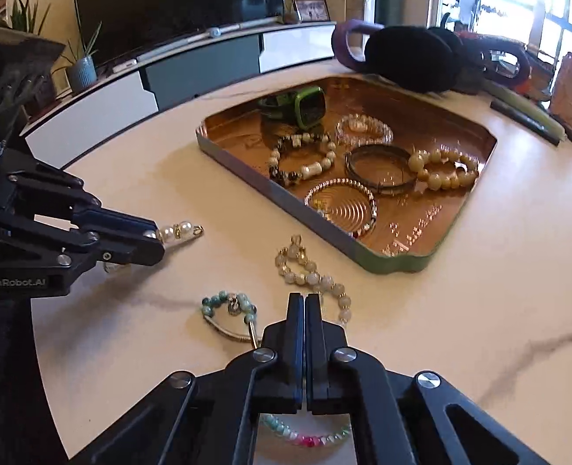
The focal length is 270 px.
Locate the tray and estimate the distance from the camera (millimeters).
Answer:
(394,260), 140 millimeters

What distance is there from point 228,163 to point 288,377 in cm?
18.5

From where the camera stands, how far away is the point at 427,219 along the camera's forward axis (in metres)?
0.172

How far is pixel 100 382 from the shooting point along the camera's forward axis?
0.110 meters

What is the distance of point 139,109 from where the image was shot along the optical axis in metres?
0.933

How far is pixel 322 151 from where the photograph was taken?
0.235m

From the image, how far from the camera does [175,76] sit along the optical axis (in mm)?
955

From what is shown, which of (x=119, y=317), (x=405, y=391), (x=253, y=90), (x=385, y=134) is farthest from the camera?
(x=253, y=90)

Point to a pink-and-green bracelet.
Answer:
(306, 437)

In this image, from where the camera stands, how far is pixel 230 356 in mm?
123

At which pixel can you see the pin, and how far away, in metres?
(179,232), 0.171 metres

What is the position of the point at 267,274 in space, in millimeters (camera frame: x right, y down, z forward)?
(-11, 24, 154)

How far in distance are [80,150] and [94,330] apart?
1.081 meters

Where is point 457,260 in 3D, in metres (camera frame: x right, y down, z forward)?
(0.110, 0.018, 0.149)

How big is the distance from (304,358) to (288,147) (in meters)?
0.197

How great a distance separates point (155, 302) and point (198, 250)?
44mm

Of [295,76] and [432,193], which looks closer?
[432,193]

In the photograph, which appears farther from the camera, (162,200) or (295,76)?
(295,76)

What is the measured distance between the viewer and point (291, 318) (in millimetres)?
95

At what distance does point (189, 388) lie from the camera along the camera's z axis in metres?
0.061
